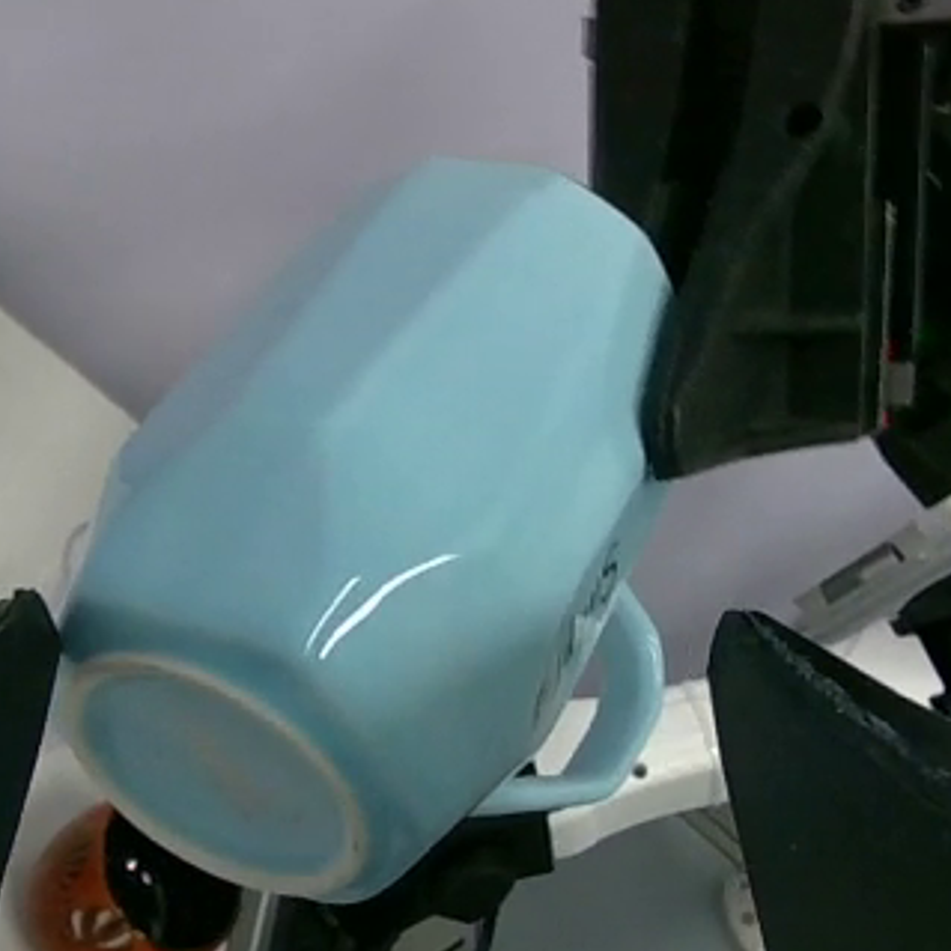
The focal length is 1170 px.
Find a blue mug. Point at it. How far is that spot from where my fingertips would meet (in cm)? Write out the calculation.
Where the fingertips would meet: pixel (378, 629), depth: about 14.9 cm
Blue mug: pixel (353, 585), depth: about 14.5 cm
Forward = object depth - fingertip depth = 14.5 - 14.9 = -0.4 cm
Right of the fingertips: about -0.3 cm
Down from the fingertips: about -0.6 cm
Distance = sqrt(forward^2 + right^2 + down^2) = sqrt((-0.4)^2 + (-0.3)^2 + (-0.6)^2) = 0.8 cm
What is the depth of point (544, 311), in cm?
18.2
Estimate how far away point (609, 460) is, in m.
0.182
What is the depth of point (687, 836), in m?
0.968
